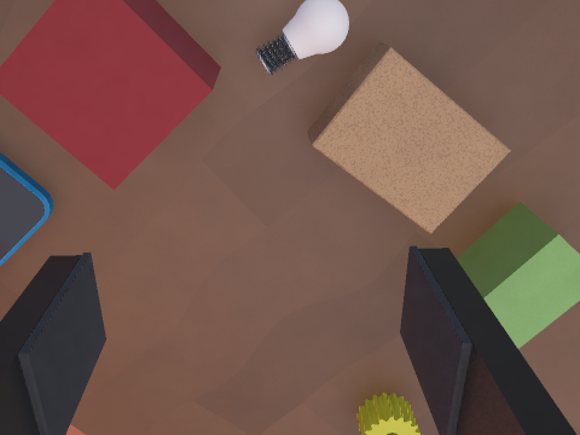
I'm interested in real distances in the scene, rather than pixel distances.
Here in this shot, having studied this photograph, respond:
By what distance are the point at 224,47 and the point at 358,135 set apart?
7.1 centimetres

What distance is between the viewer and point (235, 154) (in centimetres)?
25.0

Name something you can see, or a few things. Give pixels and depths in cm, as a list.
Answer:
- box (405, 139): 22.8 cm
- gear (387, 417): 30.4 cm
- bulb (307, 34): 21.0 cm
- block (106, 80): 18.2 cm

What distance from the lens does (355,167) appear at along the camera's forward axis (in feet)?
0.761

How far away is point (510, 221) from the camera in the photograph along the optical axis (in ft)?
0.874

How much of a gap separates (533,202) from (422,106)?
93 millimetres

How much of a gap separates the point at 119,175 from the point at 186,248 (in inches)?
3.16

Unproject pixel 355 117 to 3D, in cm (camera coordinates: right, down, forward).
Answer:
(2.8, -4.2, 22.3)

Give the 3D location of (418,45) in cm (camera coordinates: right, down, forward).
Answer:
(5.7, -7.7, 23.5)

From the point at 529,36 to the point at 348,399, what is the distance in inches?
8.67

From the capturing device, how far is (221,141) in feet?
0.812

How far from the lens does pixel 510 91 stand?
24.6 centimetres

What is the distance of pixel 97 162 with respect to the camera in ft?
0.636

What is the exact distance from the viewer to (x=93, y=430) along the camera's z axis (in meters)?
0.318

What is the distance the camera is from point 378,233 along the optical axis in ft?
0.896
